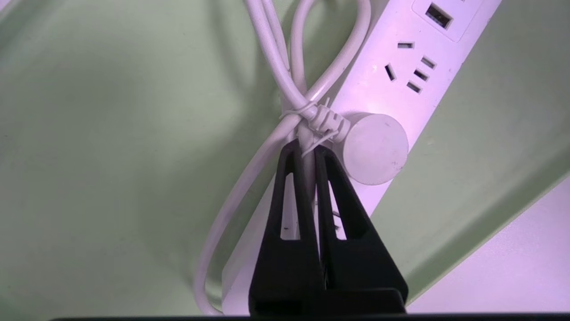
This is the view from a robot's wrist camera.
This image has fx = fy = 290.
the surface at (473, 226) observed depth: 18.6cm.
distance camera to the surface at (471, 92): 17.0cm.
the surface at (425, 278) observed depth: 18.7cm.
